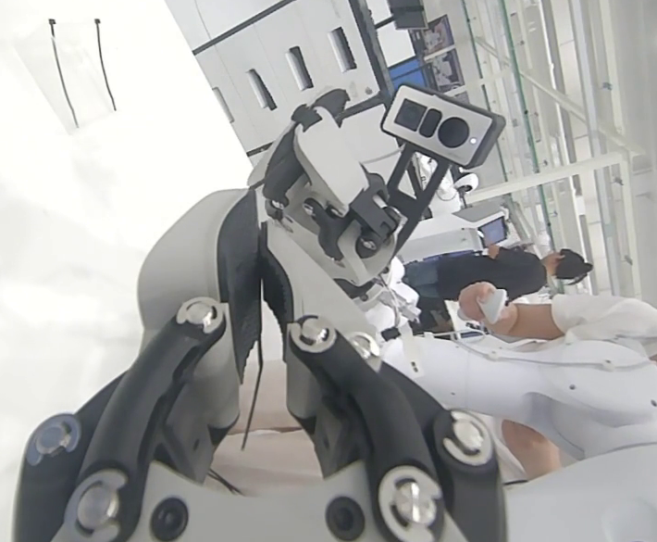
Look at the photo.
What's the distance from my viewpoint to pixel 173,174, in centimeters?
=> 50.3 cm
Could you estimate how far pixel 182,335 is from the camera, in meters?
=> 0.087 m
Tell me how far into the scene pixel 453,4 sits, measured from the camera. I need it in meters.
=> 4.362 m
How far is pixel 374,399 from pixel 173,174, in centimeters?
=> 49.2 cm
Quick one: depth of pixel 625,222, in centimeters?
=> 486.8 cm
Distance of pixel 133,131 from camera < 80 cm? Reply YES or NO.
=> YES
